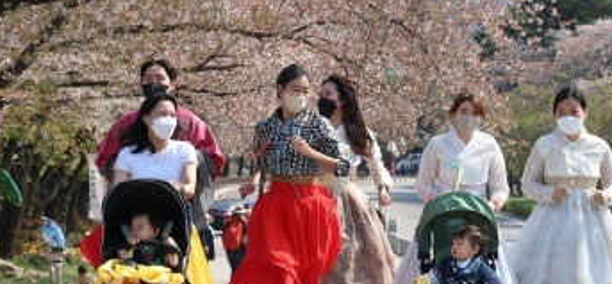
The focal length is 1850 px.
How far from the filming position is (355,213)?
1272 cm

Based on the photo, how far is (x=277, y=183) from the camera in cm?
1135

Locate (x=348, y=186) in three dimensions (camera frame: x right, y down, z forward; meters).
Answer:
(0.30, 0.31, 12.77)

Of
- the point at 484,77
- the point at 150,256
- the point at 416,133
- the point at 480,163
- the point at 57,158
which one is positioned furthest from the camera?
the point at 57,158

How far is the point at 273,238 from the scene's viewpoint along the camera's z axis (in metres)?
11.2

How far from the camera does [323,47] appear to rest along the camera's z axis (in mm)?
25788

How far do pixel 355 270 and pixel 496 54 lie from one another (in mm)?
16074

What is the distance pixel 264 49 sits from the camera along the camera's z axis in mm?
28164

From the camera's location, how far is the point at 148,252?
395 inches

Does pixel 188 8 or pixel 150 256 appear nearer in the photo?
pixel 150 256

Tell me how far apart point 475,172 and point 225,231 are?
17172mm

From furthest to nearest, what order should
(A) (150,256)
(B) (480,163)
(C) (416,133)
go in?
(C) (416,133)
(B) (480,163)
(A) (150,256)

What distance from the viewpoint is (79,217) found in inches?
2636

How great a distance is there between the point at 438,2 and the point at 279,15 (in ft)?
7.89

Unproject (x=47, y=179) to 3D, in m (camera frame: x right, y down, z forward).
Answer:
(-7.07, 1.02, 50.72)

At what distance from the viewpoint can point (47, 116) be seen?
1191 inches

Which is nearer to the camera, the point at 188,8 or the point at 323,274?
the point at 323,274

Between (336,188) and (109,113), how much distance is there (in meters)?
22.7

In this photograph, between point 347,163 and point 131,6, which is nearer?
point 347,163

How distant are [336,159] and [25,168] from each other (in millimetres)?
30874

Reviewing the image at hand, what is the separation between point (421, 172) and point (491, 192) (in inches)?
19.2

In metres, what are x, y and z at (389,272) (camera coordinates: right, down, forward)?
(0.58, 0.90, 12.78)

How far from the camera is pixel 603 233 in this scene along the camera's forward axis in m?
12.1
